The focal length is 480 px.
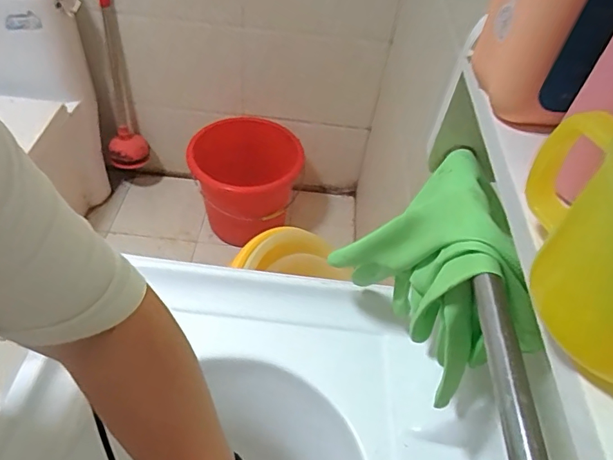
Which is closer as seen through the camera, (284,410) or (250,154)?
(284,410)

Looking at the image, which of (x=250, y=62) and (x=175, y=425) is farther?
(x=250, y=62)

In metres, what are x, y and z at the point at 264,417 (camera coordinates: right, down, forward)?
(-0.046, 0.201, 0.511)

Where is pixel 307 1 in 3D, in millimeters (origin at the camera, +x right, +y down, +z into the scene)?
(1, -567, 1192)

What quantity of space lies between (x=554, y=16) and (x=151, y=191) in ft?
5.56

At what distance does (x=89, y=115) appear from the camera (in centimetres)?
146.5

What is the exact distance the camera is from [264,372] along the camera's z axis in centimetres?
51.4

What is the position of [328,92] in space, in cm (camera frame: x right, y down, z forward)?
(6.5, -42.2, 147.5)

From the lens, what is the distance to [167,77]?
5.059 feet

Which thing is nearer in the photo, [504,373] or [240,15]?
[504,373]

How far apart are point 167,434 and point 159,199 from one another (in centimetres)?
155.0

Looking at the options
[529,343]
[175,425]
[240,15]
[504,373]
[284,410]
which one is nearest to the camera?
[504,373]

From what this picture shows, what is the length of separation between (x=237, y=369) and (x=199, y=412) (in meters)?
0.19

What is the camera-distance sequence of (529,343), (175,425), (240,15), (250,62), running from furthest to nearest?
(250,62), (240,15), (529,343), (175,425)

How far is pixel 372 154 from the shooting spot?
5.386 feet

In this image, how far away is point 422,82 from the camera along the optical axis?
129.9cm

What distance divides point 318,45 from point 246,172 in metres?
0.45

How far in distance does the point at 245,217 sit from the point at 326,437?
99.8cm

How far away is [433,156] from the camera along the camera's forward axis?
40.0 centimetres

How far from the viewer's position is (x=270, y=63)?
142.9cm

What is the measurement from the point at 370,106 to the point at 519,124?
1251mm

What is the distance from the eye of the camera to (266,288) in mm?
544

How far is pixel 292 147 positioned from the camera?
5.044 feet
